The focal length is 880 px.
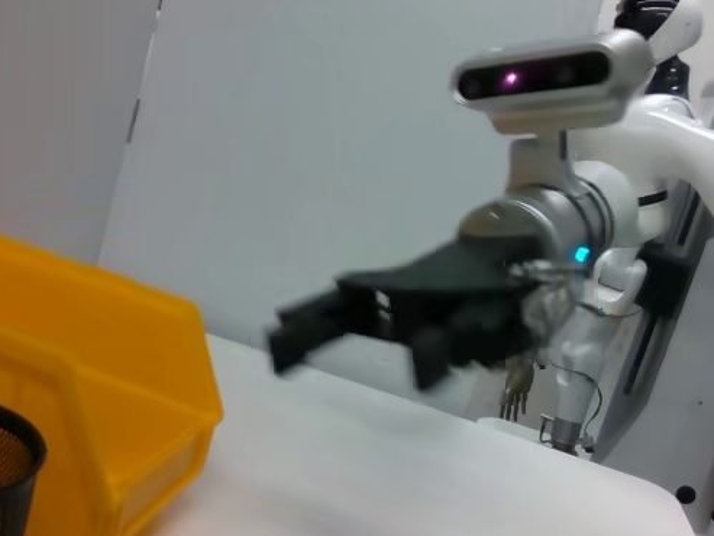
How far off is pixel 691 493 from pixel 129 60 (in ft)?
5.83

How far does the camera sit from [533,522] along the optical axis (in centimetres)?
66.7

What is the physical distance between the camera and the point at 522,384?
2.58m

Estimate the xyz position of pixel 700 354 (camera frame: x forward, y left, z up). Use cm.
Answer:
(204.7, -76.8, -19.3)

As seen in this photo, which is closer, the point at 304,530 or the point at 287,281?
the point at 304,530

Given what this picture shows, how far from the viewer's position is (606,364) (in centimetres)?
209.7

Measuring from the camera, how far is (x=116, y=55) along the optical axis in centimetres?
78.7

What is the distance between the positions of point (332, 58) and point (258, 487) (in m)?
0.42

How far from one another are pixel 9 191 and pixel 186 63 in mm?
241

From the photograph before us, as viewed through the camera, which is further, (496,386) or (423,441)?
(496,386)

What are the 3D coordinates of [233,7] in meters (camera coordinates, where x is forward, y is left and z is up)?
(0.830, 0.117, 0.248)

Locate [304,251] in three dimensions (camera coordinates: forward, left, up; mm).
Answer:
(860, 51, 16)

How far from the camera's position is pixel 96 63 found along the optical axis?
754 millimetres

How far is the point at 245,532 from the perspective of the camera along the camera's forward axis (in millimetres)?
530

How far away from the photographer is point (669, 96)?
203.5 cm

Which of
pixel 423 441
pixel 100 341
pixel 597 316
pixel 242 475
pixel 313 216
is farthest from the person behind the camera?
pixel 597 316

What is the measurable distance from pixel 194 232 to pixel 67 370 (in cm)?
48.9

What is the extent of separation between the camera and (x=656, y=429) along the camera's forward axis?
6.878 feet

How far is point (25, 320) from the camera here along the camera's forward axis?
21.23 inches

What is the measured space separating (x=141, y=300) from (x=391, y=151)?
371 millimetres

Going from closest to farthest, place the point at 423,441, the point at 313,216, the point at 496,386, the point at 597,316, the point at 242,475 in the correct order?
the point at 242,475
the point at 423,441
the point at 313,216
the point at 597,316
the point at 496,386

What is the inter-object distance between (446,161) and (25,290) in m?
0.42

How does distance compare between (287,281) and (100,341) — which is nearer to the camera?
(100,341)
